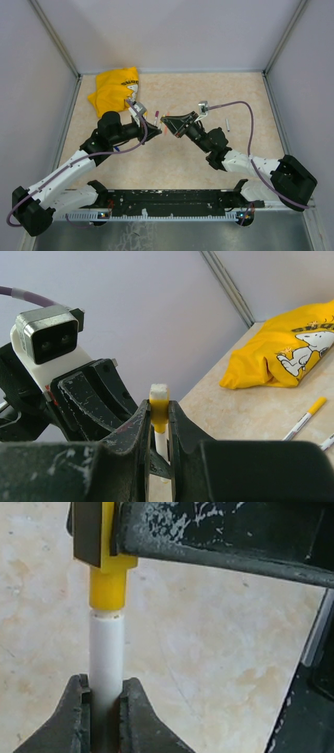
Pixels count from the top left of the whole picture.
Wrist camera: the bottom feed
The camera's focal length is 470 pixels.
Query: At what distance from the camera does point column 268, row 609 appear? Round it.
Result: 51cm, roughly.
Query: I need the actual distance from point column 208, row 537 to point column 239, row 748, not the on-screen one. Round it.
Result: Around 34cm.
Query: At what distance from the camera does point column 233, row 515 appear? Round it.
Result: Estimated at 12cm.
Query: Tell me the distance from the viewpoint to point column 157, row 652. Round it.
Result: Somewhere near 43cm.
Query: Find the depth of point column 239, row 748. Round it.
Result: Around 43cm.
